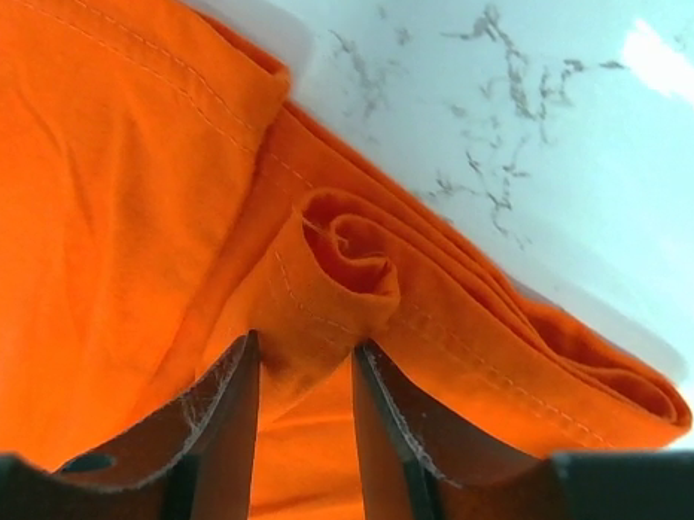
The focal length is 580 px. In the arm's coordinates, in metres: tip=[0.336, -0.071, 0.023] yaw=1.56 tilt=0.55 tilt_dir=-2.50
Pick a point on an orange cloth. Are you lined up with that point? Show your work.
Orange cloth: pixel (127, 204)
Where the gripper would land: (304, 350)
Gap right in the picture ≈ -0.052 m
Gap up in the picture ≈ 0.031 m
Picture right, in the arm's axes = (cos(yaw), sin(yaw)) = (cos(1.56), sin(1.56)) = (0.011, 1.000)
Picture up, in the arm's axes = (-sin(yaw), cos(yaw)) = (-1.000, 0.011)
Move = gap right × picture right + gap up × picture up = -0.052 × (0.011, 1.000) + 0.031 × (-1.000, 0.011) = (-0.032, -0.052) m
Goal = tip + move = (0.336, -0.071) + (-0.032, -0.052) = (0.304, -0.123) m
Length of the move = √((-0.032)² + (-0.052)²) = 0.061 m
Lined up (within 0.02 m)? 0.061 ≥ 0.02, so no
